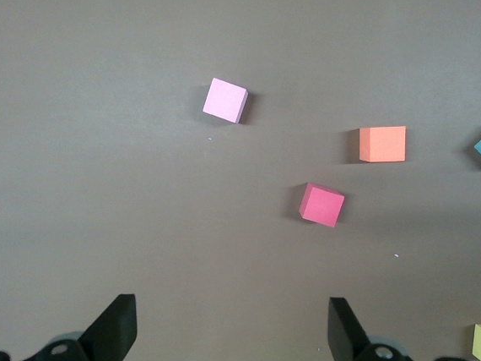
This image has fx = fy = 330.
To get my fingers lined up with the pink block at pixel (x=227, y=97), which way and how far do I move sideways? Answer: Approximately 34 mm left.
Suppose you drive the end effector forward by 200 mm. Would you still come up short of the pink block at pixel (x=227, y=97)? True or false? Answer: true
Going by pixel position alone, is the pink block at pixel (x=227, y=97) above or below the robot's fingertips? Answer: In the picture, the pink block at pixel (x=227, y=97) is above the robot's fingertips.
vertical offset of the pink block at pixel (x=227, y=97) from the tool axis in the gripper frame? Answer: About 183 mm up.
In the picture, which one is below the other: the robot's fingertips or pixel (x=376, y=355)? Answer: In the picture, pixel (x=376, y=355) is below the robot's fingertips.
